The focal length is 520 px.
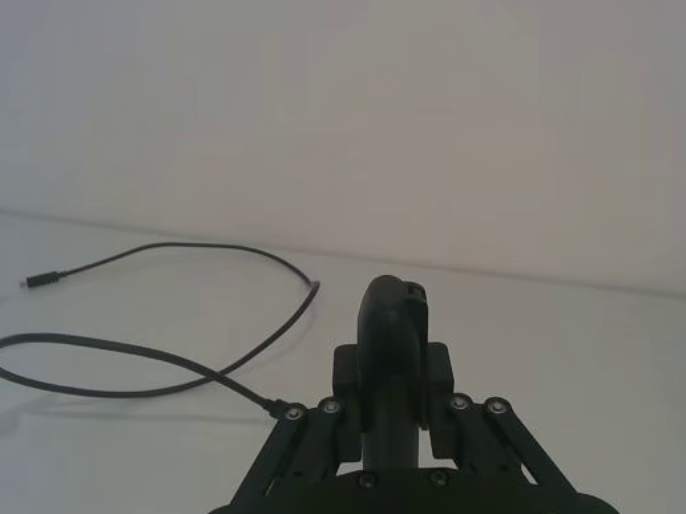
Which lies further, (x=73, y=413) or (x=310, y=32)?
(x=310, y=32)

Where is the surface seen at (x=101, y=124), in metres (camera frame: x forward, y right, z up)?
(0.573, -0.258, 0.143)

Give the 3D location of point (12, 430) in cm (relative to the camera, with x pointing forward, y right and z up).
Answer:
(34.2, -21.2, -11.2)

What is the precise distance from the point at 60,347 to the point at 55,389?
5.5 centimetres

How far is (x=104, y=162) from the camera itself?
0.596m

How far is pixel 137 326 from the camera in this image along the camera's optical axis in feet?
1.462

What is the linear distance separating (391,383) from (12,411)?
0.319 meters

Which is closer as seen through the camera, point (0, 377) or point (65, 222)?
point (0, 377)

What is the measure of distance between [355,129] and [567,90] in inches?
8.10

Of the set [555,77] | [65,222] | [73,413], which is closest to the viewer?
[73,413]

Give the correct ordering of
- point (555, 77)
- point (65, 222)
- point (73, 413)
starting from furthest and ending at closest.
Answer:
point (65, 222)
point (555, 77)
point (73, 413)

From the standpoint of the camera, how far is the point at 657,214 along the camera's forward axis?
51.0 centimetres

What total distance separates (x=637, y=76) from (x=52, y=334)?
21.61 inches

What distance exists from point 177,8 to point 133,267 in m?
0.255

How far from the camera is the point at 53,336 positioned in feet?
1.395

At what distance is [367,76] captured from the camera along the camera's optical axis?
50.8 centimetres

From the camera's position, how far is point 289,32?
1.647 ft

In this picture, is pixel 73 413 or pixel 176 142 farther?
pixel 176 142

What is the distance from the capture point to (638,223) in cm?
51.8

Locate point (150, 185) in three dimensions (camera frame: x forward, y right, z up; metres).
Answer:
(0.603, -0.217, 0.081)

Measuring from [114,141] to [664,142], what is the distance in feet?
1.846

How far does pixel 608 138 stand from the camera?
488mm

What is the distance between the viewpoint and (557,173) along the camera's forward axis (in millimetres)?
513
